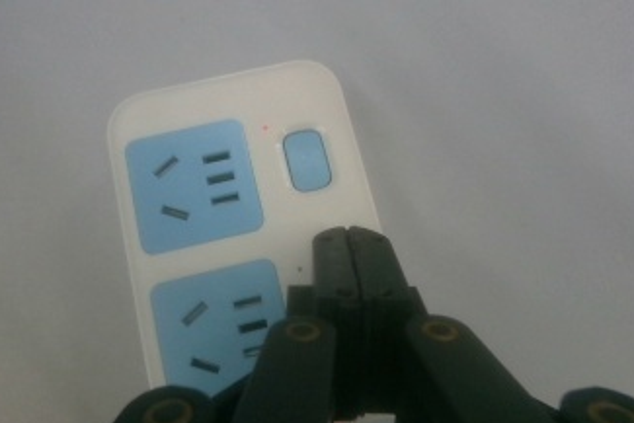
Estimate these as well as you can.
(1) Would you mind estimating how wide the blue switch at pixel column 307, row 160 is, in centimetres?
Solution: 1.2 centimetres
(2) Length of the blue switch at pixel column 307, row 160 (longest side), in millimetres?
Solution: 17 millimetres
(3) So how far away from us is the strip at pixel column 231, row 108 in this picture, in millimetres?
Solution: 124 millimetres
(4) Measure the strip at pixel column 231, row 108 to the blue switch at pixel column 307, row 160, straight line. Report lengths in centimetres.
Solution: 2.7 centimetres
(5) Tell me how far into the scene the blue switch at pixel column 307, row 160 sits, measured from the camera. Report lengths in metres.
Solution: 0.122 metres
